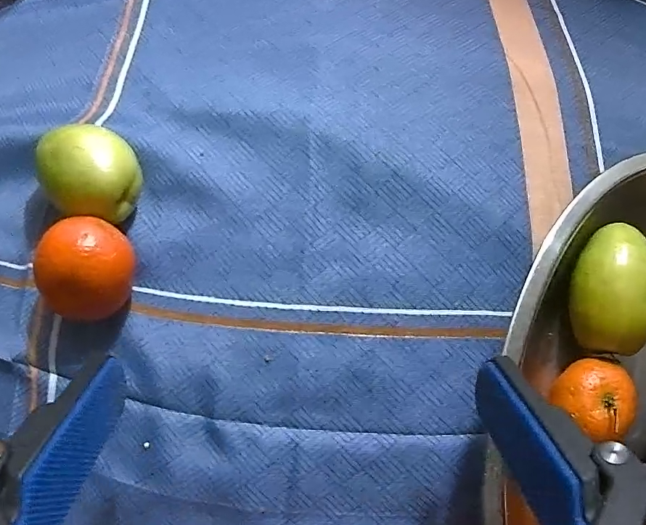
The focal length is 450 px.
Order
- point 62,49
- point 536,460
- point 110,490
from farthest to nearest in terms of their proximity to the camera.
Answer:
point 62,49 → point 110,490 → point 536,460

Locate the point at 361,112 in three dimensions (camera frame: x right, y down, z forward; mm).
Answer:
(17, -63, 180)

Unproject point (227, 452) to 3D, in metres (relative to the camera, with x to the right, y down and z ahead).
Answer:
(-0.033, 0.069, 0.148)

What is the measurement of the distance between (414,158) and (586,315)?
0.091 m

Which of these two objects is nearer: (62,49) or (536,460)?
(536,460)

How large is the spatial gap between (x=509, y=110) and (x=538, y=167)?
0.030 meters

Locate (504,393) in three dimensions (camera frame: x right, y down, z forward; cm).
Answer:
(4.3, 3.1, 9.7)

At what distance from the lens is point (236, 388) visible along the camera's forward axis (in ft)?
0.506

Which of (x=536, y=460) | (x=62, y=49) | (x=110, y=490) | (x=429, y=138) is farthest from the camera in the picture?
(x=62, y=49)

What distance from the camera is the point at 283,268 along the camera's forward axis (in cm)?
16.6

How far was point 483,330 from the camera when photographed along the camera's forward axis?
15.9 cm

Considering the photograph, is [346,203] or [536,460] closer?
[536,460]

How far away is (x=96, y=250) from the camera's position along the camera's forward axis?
0.449 ft

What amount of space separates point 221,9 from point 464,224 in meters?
0.161

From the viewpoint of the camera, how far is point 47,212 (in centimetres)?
17.1

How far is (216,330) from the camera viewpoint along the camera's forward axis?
0.523 ft

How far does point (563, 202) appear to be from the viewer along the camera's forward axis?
0.171 meters

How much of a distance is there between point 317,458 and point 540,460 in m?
0.089

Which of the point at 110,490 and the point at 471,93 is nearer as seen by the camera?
the point at 110,490

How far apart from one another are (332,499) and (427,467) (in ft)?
0.117

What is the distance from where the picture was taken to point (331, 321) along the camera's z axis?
0.527ft

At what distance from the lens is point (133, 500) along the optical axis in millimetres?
141

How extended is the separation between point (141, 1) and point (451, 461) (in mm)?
271
